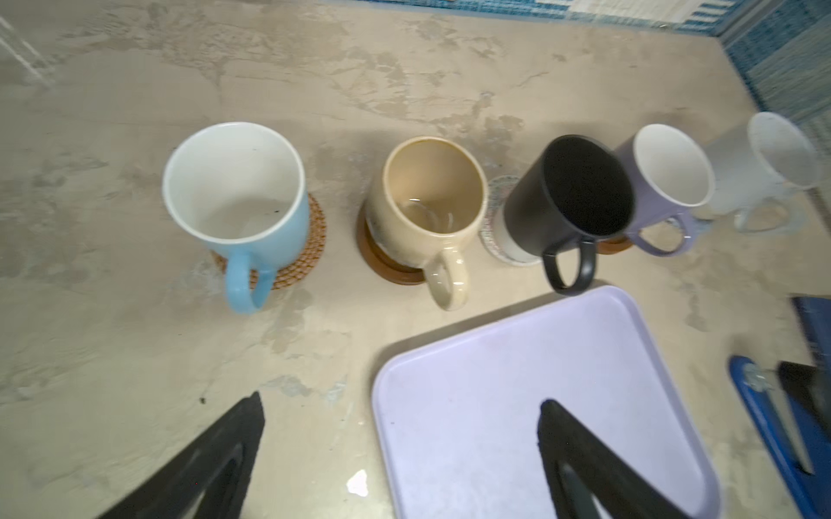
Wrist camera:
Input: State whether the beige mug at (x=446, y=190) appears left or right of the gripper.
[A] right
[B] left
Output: [A]
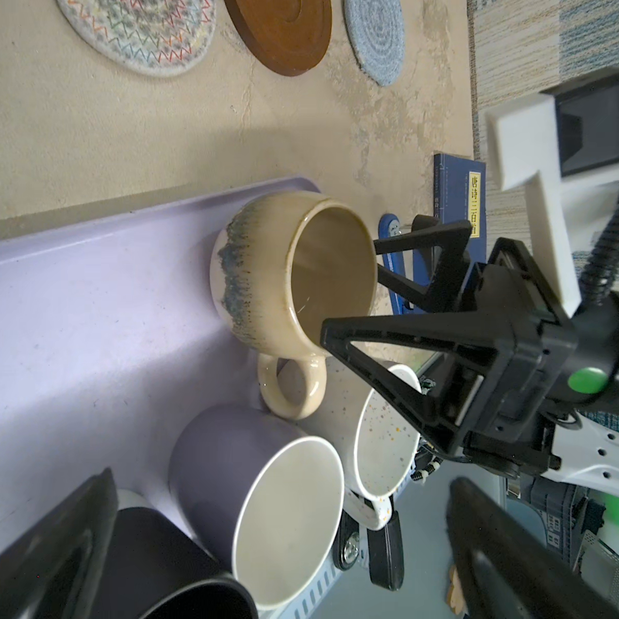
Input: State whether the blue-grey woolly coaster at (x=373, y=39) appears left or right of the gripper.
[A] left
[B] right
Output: [B]
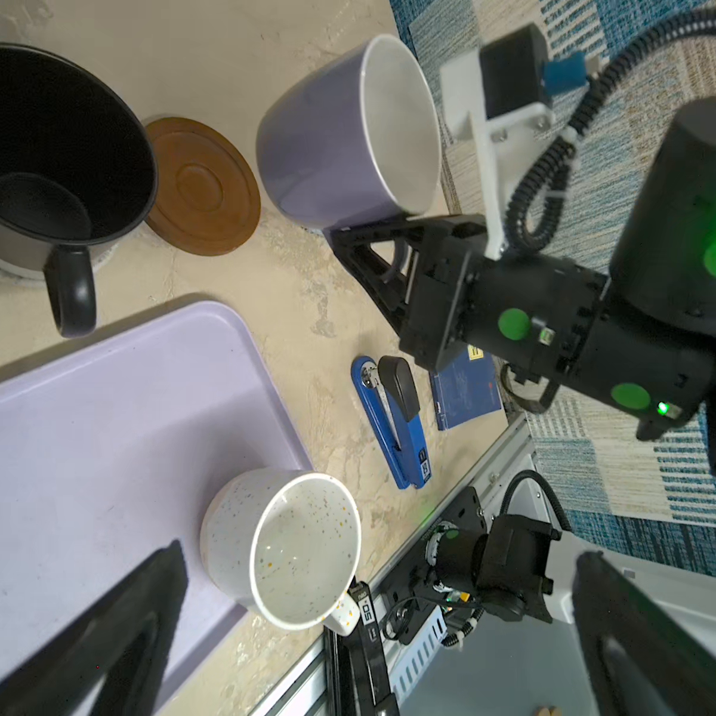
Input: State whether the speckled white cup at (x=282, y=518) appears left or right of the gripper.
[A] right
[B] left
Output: [B]
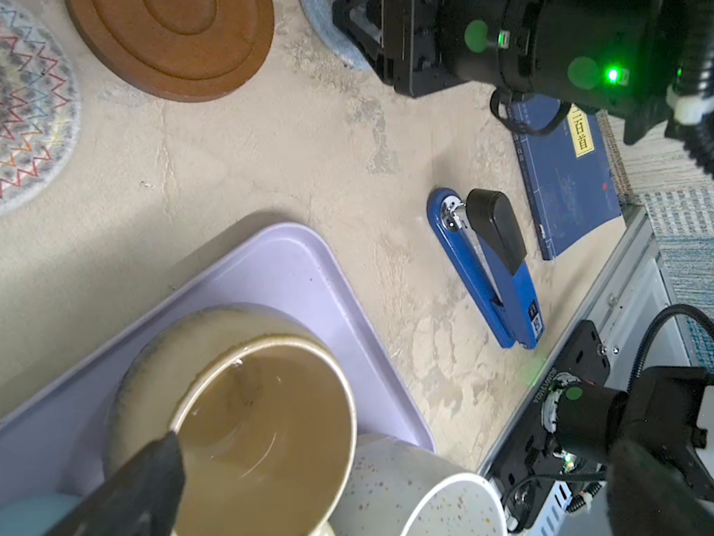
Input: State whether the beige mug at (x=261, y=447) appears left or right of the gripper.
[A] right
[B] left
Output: [B]
